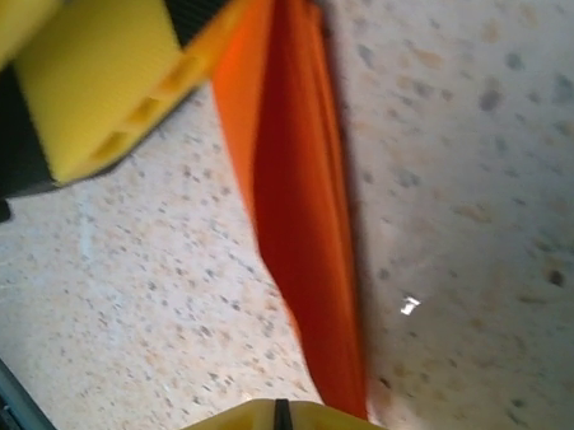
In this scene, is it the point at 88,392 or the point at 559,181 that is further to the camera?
the point at 88,392

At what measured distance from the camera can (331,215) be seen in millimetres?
96

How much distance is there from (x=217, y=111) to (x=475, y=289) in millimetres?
72

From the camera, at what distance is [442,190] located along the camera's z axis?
0.267ft

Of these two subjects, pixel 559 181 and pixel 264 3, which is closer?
pixel 559 181

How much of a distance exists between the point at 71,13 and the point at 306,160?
2.13 inches

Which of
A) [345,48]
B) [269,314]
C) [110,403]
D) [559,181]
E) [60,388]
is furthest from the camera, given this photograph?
[60,388]

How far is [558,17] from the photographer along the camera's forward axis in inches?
2.57

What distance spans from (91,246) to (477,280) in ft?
0.526

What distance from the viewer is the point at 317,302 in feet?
0.334

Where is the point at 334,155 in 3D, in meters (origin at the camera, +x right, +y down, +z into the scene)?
(0.009, -0.011, 0.094)

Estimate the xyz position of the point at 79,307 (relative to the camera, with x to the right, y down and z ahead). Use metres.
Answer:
(-0.095, 0.042, 0.223)

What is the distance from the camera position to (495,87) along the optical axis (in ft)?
0.238

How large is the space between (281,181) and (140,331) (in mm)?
105

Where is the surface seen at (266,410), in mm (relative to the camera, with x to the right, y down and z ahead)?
(-3, 32, 81)

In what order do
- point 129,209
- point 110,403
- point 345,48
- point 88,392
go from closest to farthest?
point 345,48
point 129,209
point 110,403
point 88,392

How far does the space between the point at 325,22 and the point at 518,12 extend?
0.035 meters

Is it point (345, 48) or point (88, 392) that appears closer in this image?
point (345, 48)

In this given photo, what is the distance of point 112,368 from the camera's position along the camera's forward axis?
0.207m

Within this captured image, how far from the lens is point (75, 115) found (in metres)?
0.101

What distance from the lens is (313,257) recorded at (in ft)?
0.331

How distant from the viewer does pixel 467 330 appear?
83 mm

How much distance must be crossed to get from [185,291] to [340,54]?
8.8cm
